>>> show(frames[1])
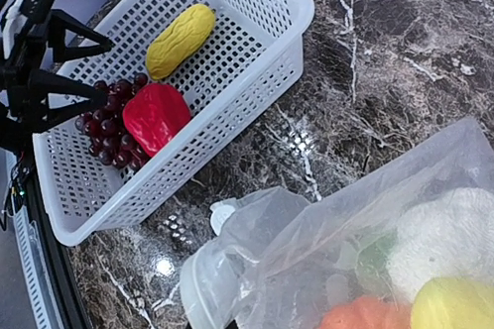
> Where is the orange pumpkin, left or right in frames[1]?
right
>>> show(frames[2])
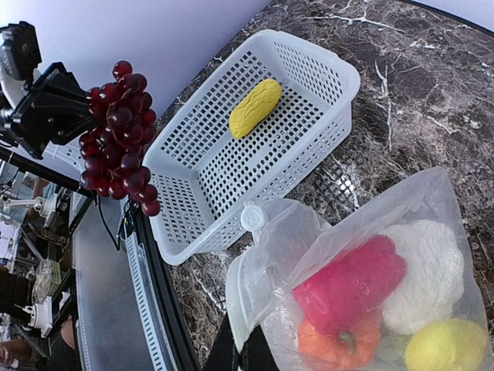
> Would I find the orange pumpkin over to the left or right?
right
